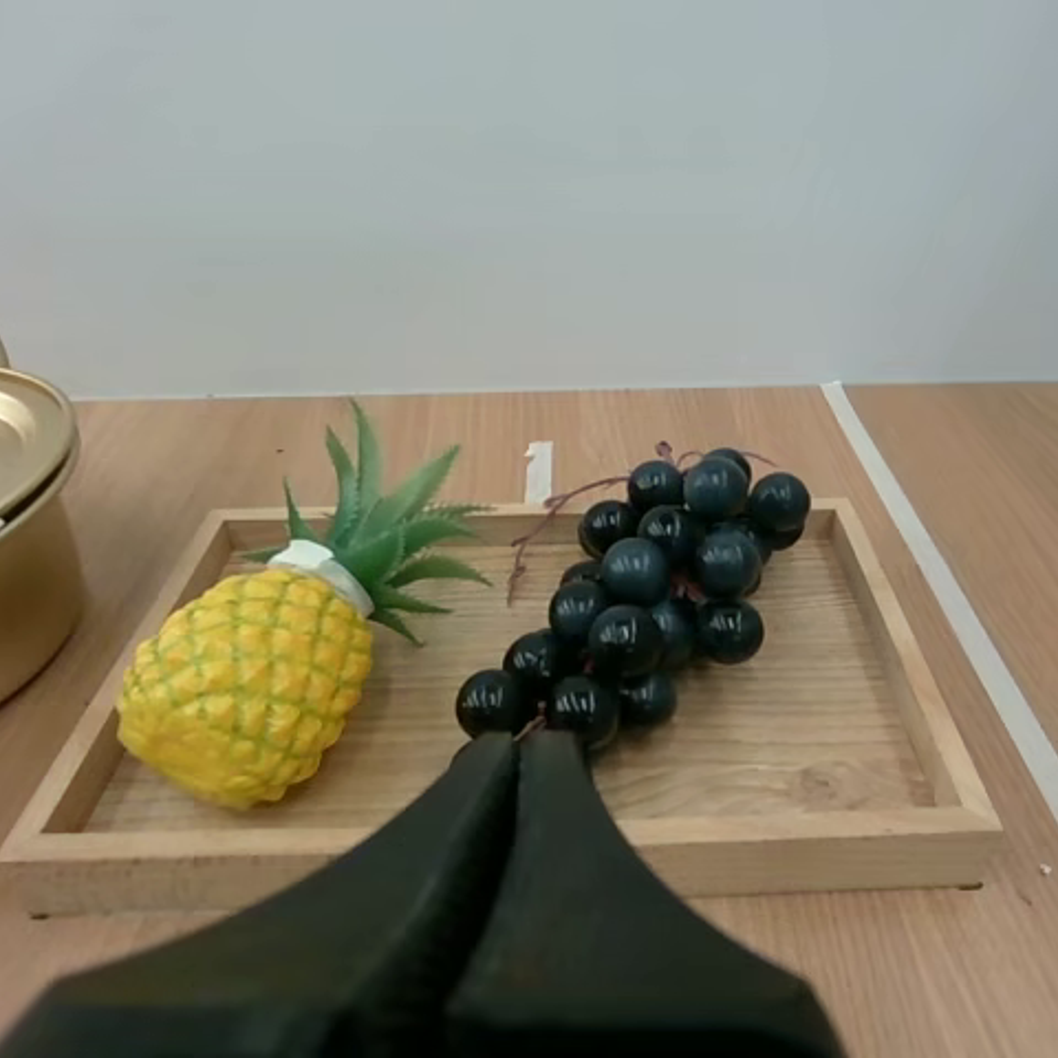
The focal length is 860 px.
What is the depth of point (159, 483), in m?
0.405
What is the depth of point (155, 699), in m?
0.215
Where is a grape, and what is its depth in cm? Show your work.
Pixel: (644, 598)
Opposite edges: (600, 571), (671, 571)
Apparent span = 671 - 600 = 71 px
Real span ≈ 2.2 cm
Depth = focal length · real span / apparent span = 860 · 2.2 / 71 = 26.6 cm
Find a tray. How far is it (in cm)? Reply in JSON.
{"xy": [794, 856], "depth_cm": 22.7}
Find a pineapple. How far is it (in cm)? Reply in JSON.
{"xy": [254, 682], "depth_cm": 21.9}
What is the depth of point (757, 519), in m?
0.303
